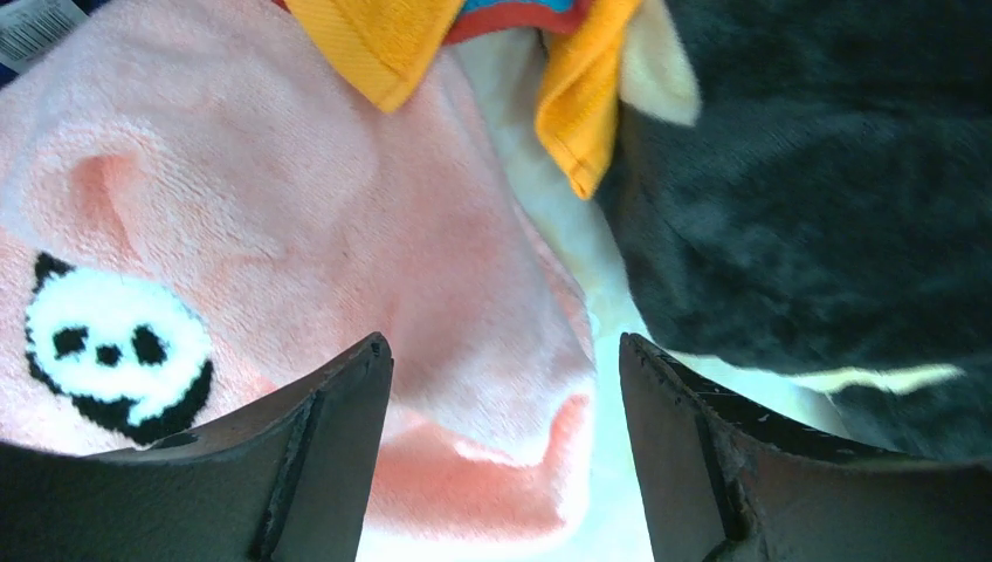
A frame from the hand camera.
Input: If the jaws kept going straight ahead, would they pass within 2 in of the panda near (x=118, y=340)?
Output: No.
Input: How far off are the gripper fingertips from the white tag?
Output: I'd put it at 7.0 in.
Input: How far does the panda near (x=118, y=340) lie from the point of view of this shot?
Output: Roughly 7.0 in from the viewpoint.
